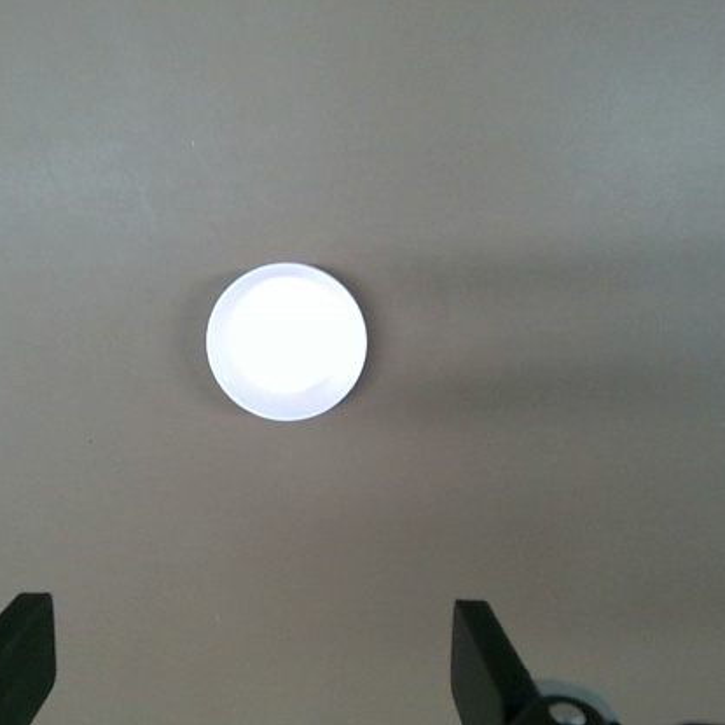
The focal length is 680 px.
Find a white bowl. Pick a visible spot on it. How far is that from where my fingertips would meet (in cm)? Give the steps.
Where the fingertips would meet: at (254, 639), depth ≈ 16.4 cm
White bowl: at (287, 339), depth ≈ 54.3 cm
Ahead = object depth − fingertip depth = 54.3 − 16.4 = 37.9 cm
Right of the fingertips ≈ 0.2 cm
Down from the fingertips ≈ -9.7 cm
Distance = √(ahead² + right² + down²) = √(37.9² + 0.2² + (-9.7)²) = 39.1 cm
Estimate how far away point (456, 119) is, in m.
0.506
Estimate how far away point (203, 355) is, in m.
0.550
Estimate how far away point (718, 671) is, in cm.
59.2
